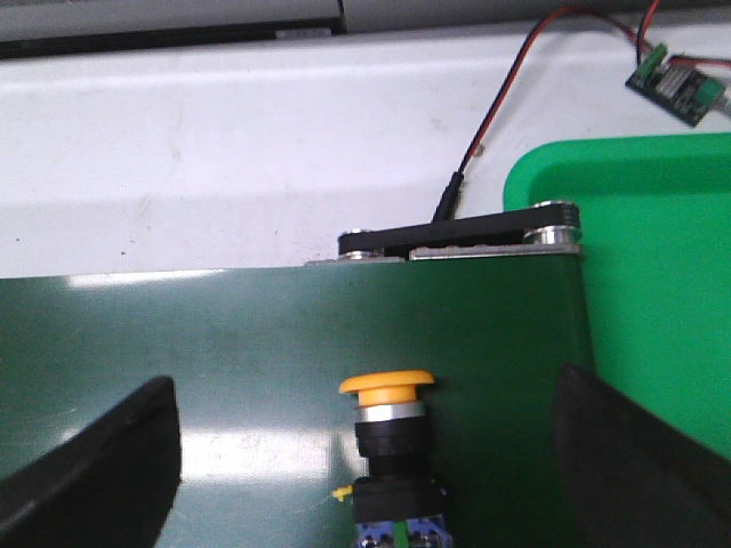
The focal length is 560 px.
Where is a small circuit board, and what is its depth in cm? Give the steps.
Location: (687, 91)
Opposite edges: (642, 63), (711, 108)
Apparent size = √((711 - 642)² + (108 - 63)²) = 82 px
True size ≈ 4.8 cm
Distance = focal length × true size / apparent size = 560 × 4.8 / 82 = 32.8 cm
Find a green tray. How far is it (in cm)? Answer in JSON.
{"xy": [651, 194], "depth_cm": 32.7}
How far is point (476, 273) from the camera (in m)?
0.254
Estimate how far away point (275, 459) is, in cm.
23.7
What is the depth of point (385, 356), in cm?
24.7
